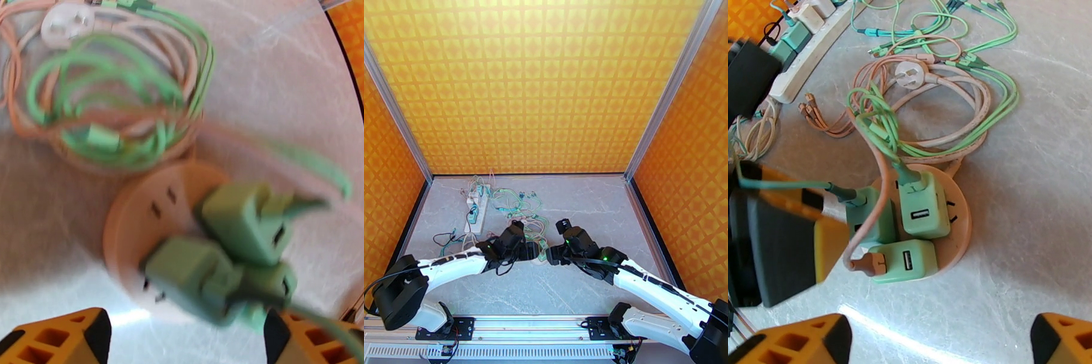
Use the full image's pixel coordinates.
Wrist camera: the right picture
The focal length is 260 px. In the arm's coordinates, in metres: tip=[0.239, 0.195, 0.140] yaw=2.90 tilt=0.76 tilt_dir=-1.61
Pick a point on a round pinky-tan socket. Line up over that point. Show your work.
Round pinky-tan socket: pixel (961, 228)
Spot straight below the gripper: (972, 287)
Gap right in the picture ≈ -0.005 m
Gap up in the picture ≈ 0.049 m
Picture right, in the arm's axes = (cos(yaw), sin(yaw)) = (cos(2.90), sin(2.90)) = (-0.971, 0.239)
Picture up, in the arm's axes = (-sin(yaw), cos(yaw)) = (-0.239, -0.971)
Move = gap right * picture right + gap up * picture up = -0.005 * (-0.971, 0.239) + 0.049 * (-0.239, -0.971) = (-0.007, -0.049) m
Target = tip + move = (0.239, 0.195) + (-0.007, -0.049) = (0.232, 0.146) m
Length of the move = sqrt((-0.007)^2 + (-0.049)^2) = 0.049 m
Lined up before the move (within 0.02 m)? 0.049 >= 0.02, so no
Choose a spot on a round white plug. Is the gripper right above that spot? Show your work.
Round white plug: pixel (909, 72)
Spot straight below the gripper: (972, 287)
Gap right in the picture ≈ -0.063 m
Gap up in the picture ≈ 0.235 m
Picture right, in the arm's axes = (cos(yaw), sin(yaw)) = (cos(2.90), sin(2.90)) = (-0.971, 0.239)
Picture up, in the arm's axes = (-sin(yaw), cos(yaw)) = (-0.239, -0.971)
Move = gap right * picture right + gap up * picture up = -0.063 * (-0.971, 0.239) + 0.235 * (-0.239, -0.971) = (0.005, -0.243) m
Target = tip + move = (0.239, 0.195) + (0.005, -0.243) = (0.244, -0.048) m
Length of the move = sqrt(0.005^2 + (-0.243)^2) = 0.243 m
Lined up (within 0.02 m)? 0.243 >= 0.02, so no
